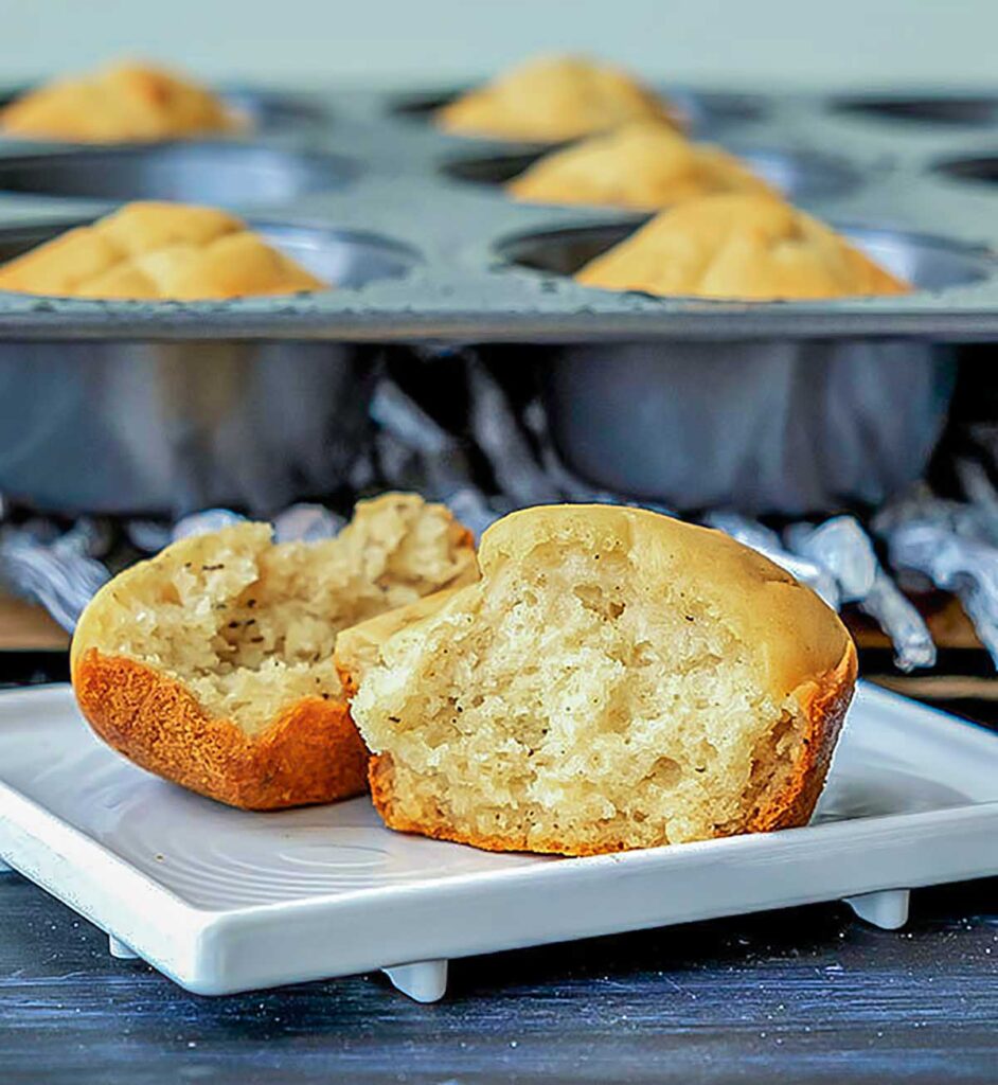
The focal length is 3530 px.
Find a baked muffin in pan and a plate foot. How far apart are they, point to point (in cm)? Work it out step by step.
Baked muffin in pan: pixel (741, 254), depth: about 56.7 cm
Plate foot: pixel (420, 980), depth: about 38.8 cm
Gap across the image: about 10.6 cm
Depth gap = 56.7 - 38.8 = 17.9 cm
Straight-line distance = sqrt(gap across the image^2 + depth gap^2) = sqrt(10.6^2 + 17.9^2) = 20.8 cm
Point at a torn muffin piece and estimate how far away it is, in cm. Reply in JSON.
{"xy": [601, 688], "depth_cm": 40.2}
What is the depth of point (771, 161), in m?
0.750
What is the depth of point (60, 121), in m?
0.771
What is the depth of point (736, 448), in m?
0.525
